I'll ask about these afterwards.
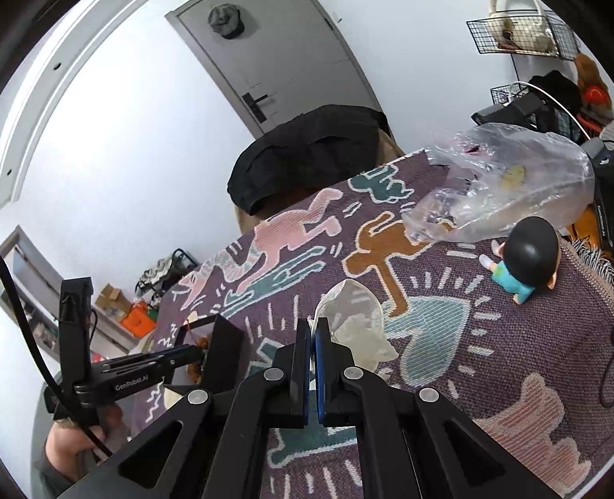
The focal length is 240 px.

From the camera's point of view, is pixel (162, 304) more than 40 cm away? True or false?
true
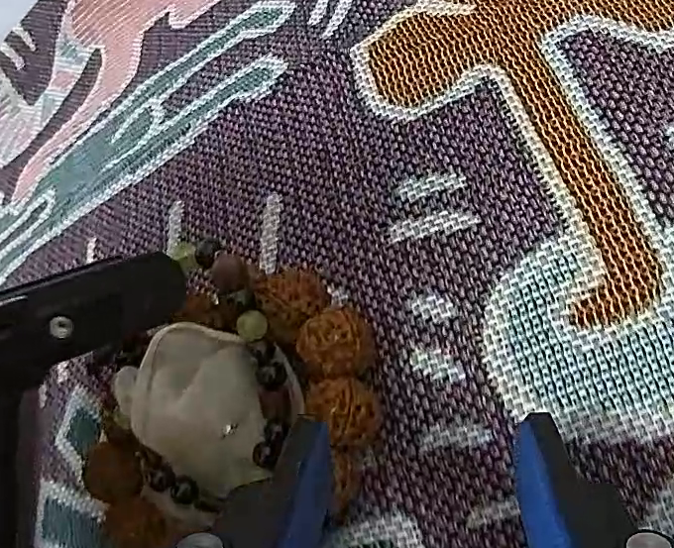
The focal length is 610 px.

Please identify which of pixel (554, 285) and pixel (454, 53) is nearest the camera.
pixel (554, 285)
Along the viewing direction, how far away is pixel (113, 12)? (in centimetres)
around 32.4 cm
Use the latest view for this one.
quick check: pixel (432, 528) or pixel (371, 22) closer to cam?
pixel (432, 528)
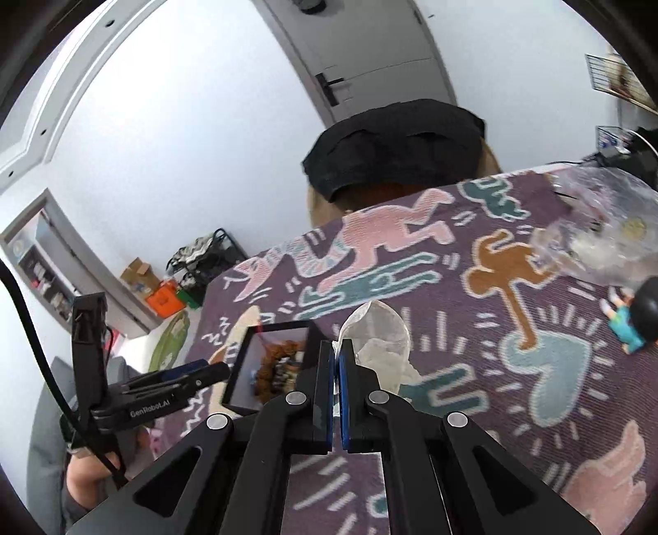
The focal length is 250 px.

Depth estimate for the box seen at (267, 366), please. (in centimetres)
around 29.4 cm
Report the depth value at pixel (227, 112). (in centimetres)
around 125.3 cm
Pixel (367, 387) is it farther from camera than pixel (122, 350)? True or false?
false
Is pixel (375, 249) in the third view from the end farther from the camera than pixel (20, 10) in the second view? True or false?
false
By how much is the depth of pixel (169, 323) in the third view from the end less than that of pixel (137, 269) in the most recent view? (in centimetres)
145.0 cm
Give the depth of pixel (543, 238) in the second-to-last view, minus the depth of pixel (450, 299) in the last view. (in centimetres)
-14.2 cm
